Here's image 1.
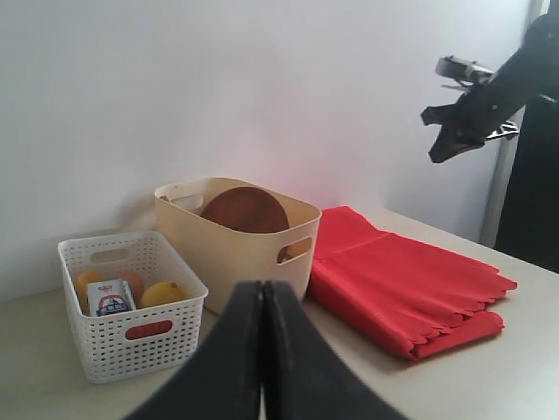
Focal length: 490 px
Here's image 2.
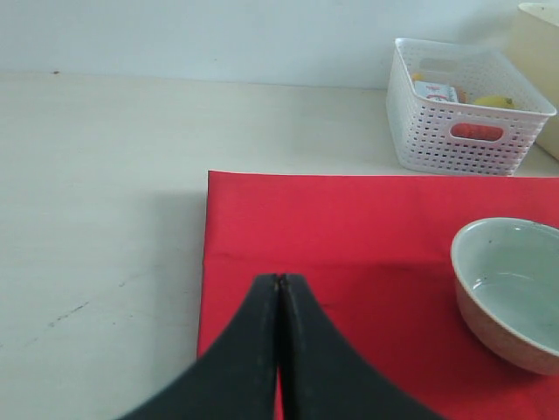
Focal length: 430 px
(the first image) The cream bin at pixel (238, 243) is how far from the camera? roughly 64.8 centimetres
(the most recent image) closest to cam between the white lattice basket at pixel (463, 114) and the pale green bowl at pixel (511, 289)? the pale green bowl
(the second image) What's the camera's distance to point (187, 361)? roughly 28.5 centimetres
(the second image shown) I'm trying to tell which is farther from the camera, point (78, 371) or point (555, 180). point (555, 180)
